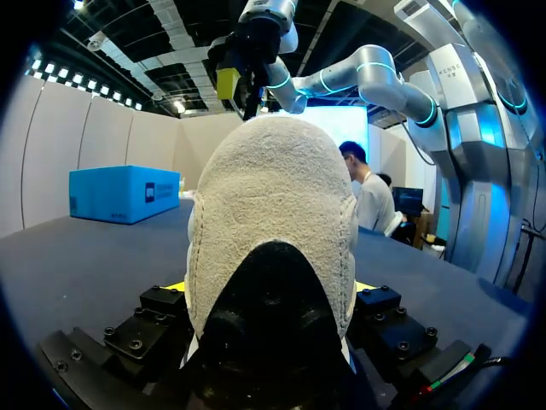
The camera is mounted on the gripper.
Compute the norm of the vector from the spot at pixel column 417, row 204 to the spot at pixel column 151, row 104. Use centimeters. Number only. 693
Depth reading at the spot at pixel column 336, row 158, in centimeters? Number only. 7
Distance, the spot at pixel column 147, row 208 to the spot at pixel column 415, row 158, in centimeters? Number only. 339
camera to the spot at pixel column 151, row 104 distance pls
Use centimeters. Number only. 406
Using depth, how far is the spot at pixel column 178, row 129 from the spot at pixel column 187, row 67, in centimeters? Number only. 227
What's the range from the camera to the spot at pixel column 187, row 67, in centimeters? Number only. 292
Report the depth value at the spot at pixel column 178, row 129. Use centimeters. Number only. 229
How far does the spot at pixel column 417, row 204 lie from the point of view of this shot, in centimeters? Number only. 175
